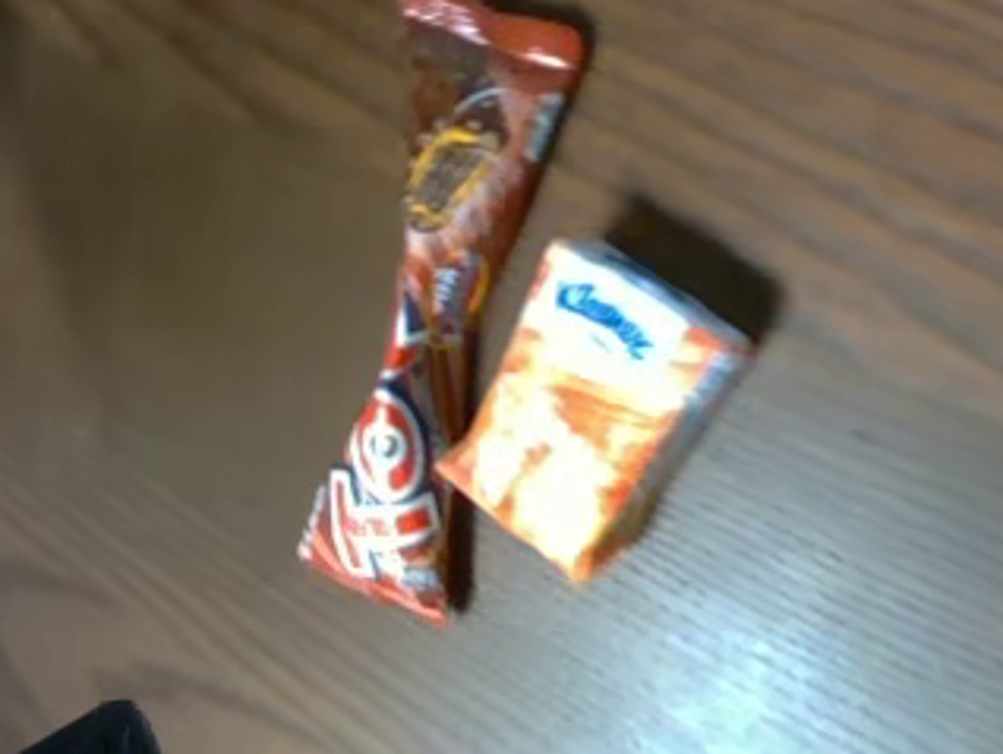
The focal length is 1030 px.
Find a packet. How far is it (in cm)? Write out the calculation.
Location: (499, 61)
Endpoints: (356, 587), (495, 14)
Apparent span = √((495 − 356)² + (587 − 14)²) = 590 px
Real span ≈ 16.4 cm
Distance = focal length × real span / apparent span = 1030 × 16.4 / 590 = 28.6 cm
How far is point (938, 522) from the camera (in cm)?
24.9
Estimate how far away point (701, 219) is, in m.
0.266
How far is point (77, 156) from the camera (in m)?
0.355
